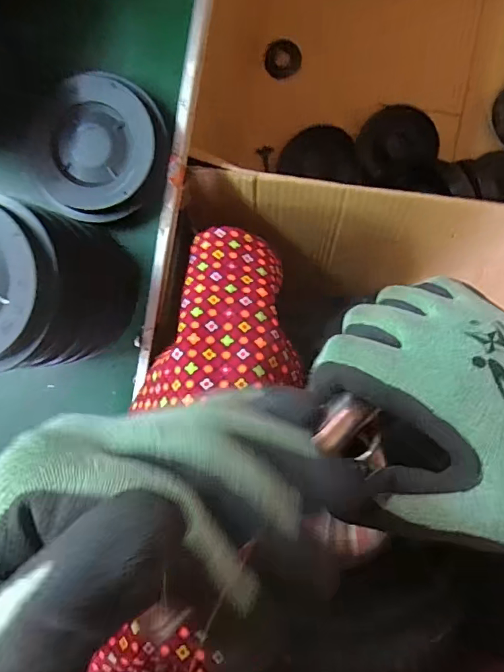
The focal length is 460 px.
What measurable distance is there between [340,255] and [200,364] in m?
0.270

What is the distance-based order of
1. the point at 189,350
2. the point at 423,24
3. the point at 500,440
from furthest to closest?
the point at 423,24 → the point at 189,350 → the point at 500,440

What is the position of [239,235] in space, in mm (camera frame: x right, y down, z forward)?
(-10, -80, 365)

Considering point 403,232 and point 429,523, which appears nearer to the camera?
point 429,523

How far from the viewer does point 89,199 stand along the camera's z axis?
1.287 ft

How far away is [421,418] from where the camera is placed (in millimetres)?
176

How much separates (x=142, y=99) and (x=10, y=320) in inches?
8.46

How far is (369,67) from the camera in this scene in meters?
0.765

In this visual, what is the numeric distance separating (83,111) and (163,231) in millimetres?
116

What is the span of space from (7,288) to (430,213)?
1.219 ft

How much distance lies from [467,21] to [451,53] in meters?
0.047

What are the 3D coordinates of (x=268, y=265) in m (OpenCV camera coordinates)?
(0.013, -0.056, 0.363)

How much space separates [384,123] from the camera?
729 millimetres

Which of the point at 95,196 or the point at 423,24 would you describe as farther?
the point at 423,24

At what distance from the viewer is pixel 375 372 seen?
183 mm

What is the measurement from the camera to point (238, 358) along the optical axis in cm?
30.5

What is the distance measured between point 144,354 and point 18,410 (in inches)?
5.34

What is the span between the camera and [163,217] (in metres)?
0.409

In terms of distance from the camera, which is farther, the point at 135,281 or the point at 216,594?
the point at 135,281

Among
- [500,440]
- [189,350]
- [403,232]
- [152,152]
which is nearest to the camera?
[500,440]

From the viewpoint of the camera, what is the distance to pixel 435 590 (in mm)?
357

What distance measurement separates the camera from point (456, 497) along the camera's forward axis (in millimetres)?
167

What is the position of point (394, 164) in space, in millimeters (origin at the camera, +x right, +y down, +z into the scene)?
(222, -266, 709)
